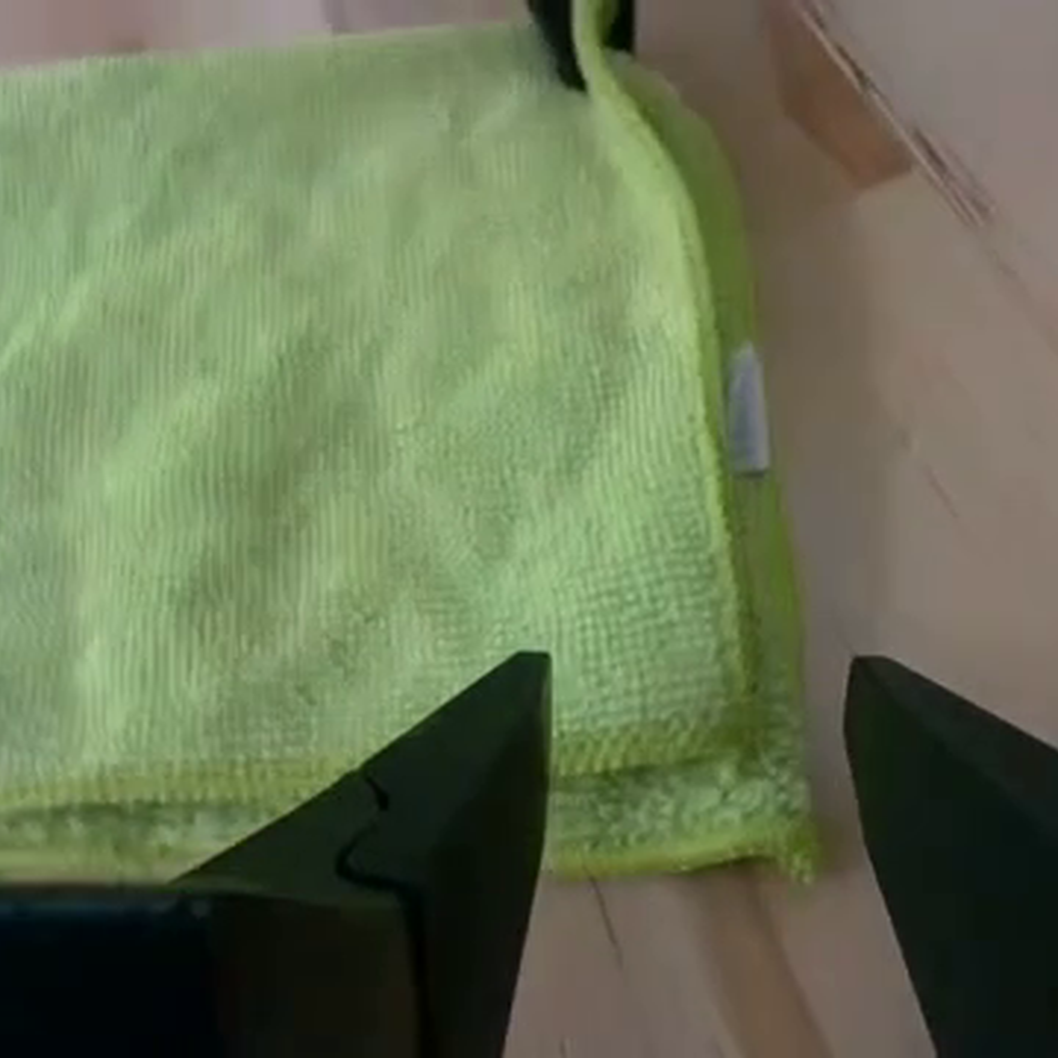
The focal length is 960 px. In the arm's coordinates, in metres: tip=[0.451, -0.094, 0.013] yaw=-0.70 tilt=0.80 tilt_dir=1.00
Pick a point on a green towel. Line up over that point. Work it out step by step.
Green towel: pixel (207, 351)
Spot straight below the gripper: (728, 745)
Gap right in the image ≈ -0.087 m
Gap up in the image ≈ 0.072 m
Image right, in the arm's axes = (cos(yaw), sin(yaw)) = (cos(-0.70), sin(-0.70)) = (0.765, -0.644)
Image up, in the arm's axes = (-sin(yaw), cos(yaw)) = (0.644, 0.765)
Move = gap right · image right + gap up · image up = -0.087 · (0.765, -0.644) + 0.072 · (0.644, 0.765) = (-0.020, 0.111) m
Target = tip + move = (0.451, -0.094) + (-0.020, 0.111) = (0.431, 0.017) m
Length of the move = √((-0.020)² + 0.111²) = 0.113 m
Lined up to begin with (within 0.02 m)? 0.113 ≥ 0.02, so no
